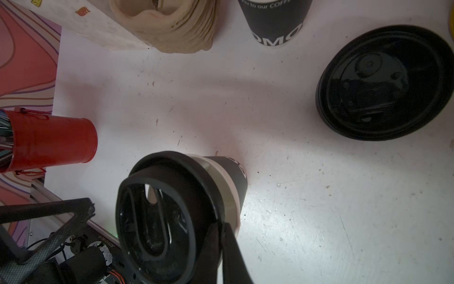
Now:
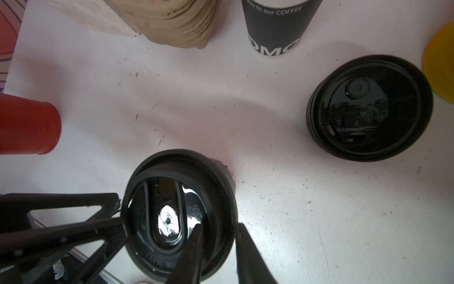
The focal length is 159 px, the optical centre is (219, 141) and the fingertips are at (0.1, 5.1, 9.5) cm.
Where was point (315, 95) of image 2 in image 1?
[321, 78]
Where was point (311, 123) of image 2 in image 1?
[320, 108]
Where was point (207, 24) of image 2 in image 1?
[208, 27]
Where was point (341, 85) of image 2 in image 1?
[350, 64]
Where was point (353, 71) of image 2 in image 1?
[361, 47]
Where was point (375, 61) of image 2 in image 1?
[385, 33]
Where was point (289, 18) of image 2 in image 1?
[285, 7]
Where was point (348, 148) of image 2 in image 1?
[364, 128]
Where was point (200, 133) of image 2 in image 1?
[214, 130]
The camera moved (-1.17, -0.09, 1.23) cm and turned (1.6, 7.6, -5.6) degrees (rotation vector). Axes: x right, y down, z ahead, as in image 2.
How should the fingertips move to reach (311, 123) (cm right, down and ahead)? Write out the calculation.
Match in image 1: (320, 108)
Lens distortion: small
Without the rotation = (320, 108) rotated by (-1.6, -7.6, 5.6) degrees = (294, 123)
Parallax in x = 294 − 311 = -17 px
Pixels from centre = 294 − 219 = 75 px
Depth = (focal length × move right − pixels from centre × move ahead) / parallax = (159 × (-1.17) − 75 × 1.23) / (-17) = (-186.03 − 92.25) / (-17) = -278.28 / (-17) = 16.4 cm
Right of the camera = (x − centre x) × depth / focal length = (311 − 219) × 16.4 / 159 = 9.5 cm
Down from the camera = (y − centre y) × depth / focal length = (123 − 141) × 16.4 / 159 = -1.9 cm
Offset = (right, down, depth) − fingertips = (9.5, -1.9, 16.4) − (0.1, 5.1, 9.5) = (9.4, -7.0, 6.9) cm
Would the fingertips close on that exact spot? no
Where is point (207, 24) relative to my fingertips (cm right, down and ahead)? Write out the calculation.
Match in image 1: (208, 27)
Lens distortion: small
Without the rotation = (208, 27) rotated by (-1.6, -7.6, 5.6) degrees = (198, 31)
Parallax in x = 198 − 207 = -9 px, too small to triangulate
Estimated depth ≈ 18.8 cm
Right of the camera ≈ -1.4 cm
Down from the camera ≈ -13.0 cm
Offset = (right, down, depth) − fingertips = (-1.4, -13.0, 18.8) − (0.1, 5.1, 9.5) = (-1.5, -18.1, 9.3) cm
Would the fingertips close on that exact spot? no
